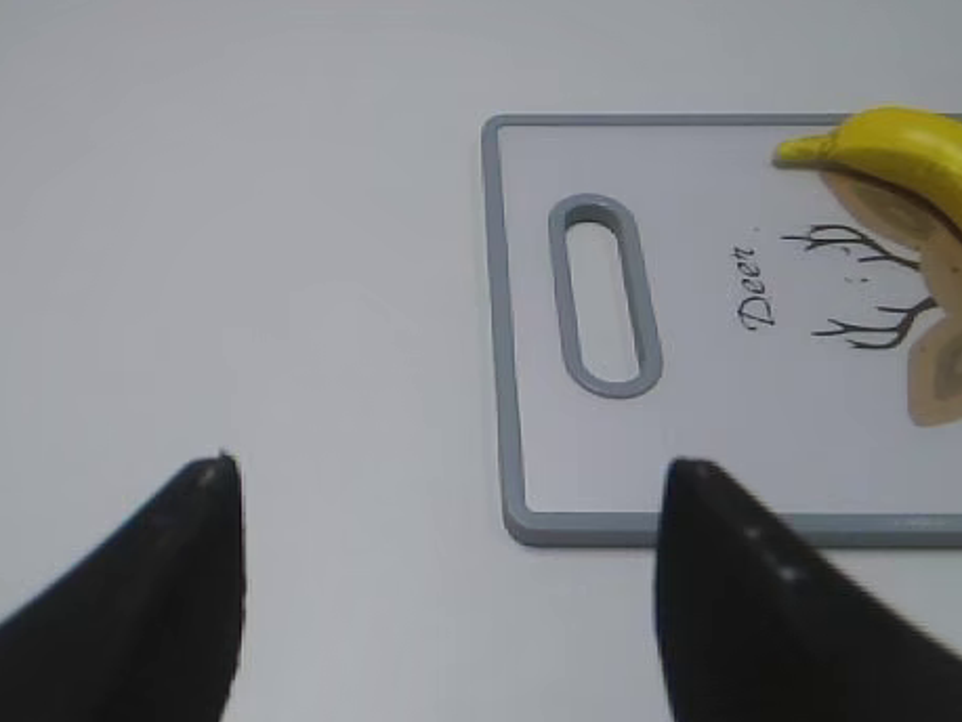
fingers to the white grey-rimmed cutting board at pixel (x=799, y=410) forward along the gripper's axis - 10 inches
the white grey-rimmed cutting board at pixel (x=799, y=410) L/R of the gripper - Right
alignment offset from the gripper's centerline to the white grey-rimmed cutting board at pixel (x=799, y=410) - 6 inches right and 5 inches down
